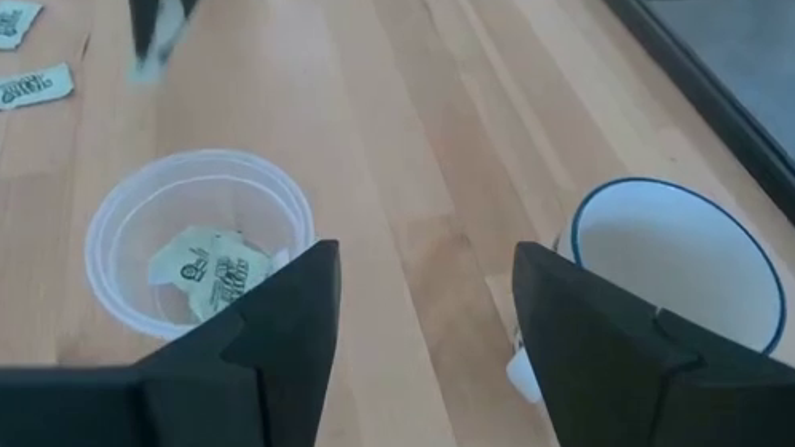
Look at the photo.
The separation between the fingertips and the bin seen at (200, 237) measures 20.9 centimeters.
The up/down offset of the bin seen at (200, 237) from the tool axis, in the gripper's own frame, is 7.0 centimeters down.
